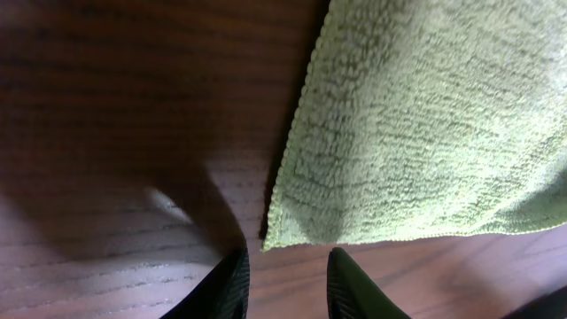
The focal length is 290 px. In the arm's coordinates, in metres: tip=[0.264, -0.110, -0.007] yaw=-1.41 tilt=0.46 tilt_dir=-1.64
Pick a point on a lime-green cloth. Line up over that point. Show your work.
Lime-green cloth: pixel (423, 156)
Spot straight below the gripper: (274, 247)
Offset right in the picture: about 0.057 m
Offset up in the picture: about 0.026 m
Picture right, in the arm's axes = (cos(yaw), sin(yaw)) = (cos(-1.41), sin(-1.41)) = (0.160, -0.987)
Picture up, in the arm's axes = (-sin(yaw), cos(yaw)) = (0.987, 0.160)
Move = offset right * picture right + offset up * picture up = 0.057 * (0.160, -0.987) + 0.026 * (0.987, 0.160) = (0.035, -0.052) m
Goal = tip + move = (0.264, -0.110) + (0.035, -0.052) = (0.299, -0.162) m
Length of the move = sqrt(0.035^2 + (-0.052)^2) = 0.063 m
Lined up before the move (within 0.02 m)? 0.063 >= 0.02, so no
